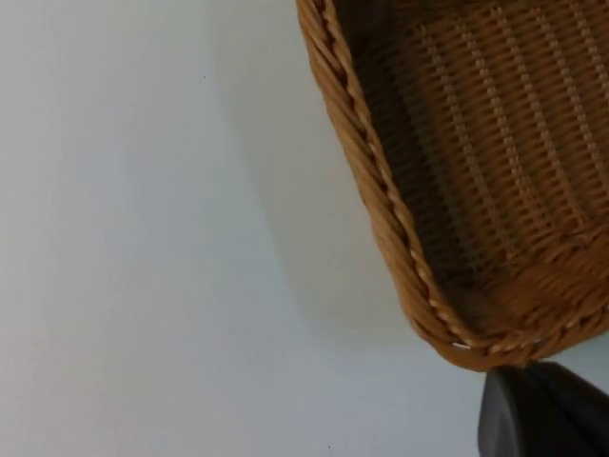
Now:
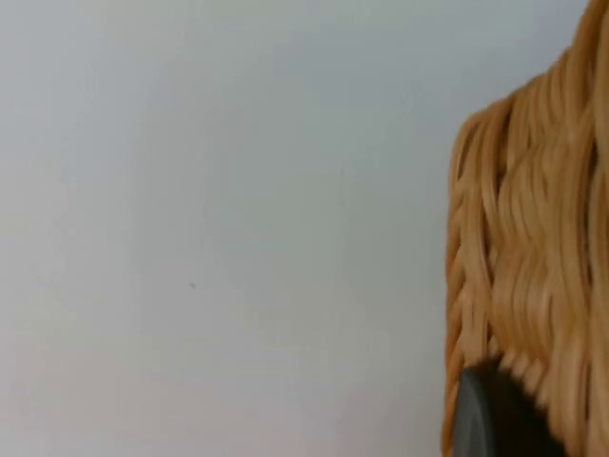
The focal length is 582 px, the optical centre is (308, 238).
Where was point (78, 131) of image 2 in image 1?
out of view
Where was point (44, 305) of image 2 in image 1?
[104, 78]
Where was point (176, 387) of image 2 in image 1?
[189, 132]
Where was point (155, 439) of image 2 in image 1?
[178, 163]
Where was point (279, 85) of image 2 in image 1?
out of view
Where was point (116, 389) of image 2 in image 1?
[151, 131]
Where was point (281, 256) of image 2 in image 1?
[252, 52]
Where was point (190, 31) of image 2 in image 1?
out of view
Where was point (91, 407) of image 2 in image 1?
[137, 141]
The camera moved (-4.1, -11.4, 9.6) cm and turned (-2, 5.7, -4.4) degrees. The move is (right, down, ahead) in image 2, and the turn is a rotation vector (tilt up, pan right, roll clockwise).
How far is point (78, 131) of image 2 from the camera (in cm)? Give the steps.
Same point in image 1: out of view, so can't triangulate
Depth ≈ 17.7 cm
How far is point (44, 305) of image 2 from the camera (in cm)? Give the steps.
Same point in image 1: (104, 78)
Lens distortion: small
With the camera's turn undone = (104, 78) rotated by (2, -5.7, 4.4) degrees = (48, 31)
Parallax in y = 31 - 305 = -274 px
Pixels from centre = 31 - 238 = -207 px
Depth = (focal length · move down - pixels from centre · move ahead) / parallax = (582 · (-11.4) - (-207) · 9.6) / (-274) = (-6634.8 - (-1987.2)) / (-274) = -4647.6 / (-274) = 17.0 cm
